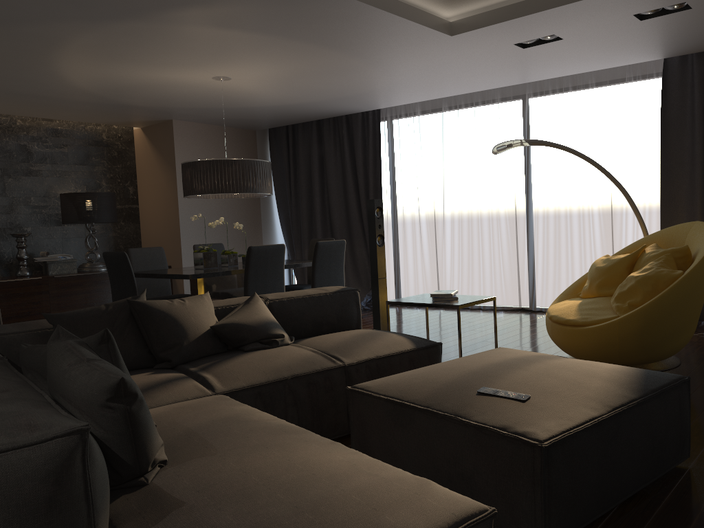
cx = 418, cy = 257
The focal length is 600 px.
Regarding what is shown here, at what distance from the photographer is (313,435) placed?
200 centimetres

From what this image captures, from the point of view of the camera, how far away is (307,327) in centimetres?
378

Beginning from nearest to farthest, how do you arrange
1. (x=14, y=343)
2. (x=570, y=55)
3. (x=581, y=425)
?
(x=581, y=425) < (x=14, y=343) < (x=570, y=55)

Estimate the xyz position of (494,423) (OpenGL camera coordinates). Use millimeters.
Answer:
(257, -562, -2050)

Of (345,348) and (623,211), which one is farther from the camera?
(623,211)

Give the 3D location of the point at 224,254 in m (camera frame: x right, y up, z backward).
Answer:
(-1.80, 0.03, -5.61)

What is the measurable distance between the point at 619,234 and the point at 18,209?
6.80m

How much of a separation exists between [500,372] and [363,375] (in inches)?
33.8

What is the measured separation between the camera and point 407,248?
7.83 metres

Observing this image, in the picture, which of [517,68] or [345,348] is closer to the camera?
[345,348]

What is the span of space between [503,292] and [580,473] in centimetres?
525

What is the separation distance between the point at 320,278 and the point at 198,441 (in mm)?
3463

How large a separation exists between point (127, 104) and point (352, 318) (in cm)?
419

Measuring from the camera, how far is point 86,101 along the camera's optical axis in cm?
628

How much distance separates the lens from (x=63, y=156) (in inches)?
291

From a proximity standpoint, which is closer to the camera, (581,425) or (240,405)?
(581,425)

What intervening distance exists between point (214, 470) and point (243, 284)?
4.19 metres

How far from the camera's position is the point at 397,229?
7913 mm

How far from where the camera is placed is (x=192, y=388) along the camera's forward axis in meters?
2.63

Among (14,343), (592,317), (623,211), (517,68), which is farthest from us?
(623,211)

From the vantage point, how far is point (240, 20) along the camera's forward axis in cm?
409

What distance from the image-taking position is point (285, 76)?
5632mm

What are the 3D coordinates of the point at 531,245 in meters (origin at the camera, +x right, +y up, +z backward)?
(1.30, 0.15, -6.95)
